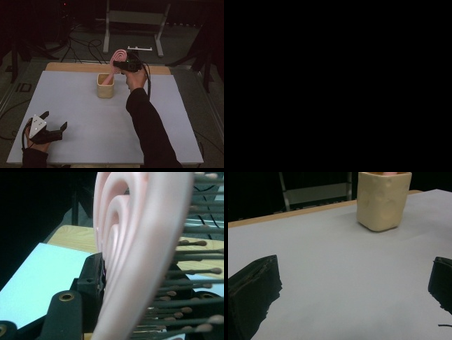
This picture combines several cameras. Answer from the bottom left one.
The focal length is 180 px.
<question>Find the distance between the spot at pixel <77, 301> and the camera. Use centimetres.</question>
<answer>7.0cm</answer>
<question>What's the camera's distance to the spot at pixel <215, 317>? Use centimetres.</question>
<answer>6.1cm</answer>
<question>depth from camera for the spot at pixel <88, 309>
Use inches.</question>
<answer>3.0in</answer>
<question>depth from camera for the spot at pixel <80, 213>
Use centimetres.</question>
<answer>161.6cm</answer>
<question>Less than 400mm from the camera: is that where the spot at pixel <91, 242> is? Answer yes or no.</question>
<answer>No</answer>
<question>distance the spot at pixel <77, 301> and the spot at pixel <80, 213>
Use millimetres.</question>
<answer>1619mm</answer>
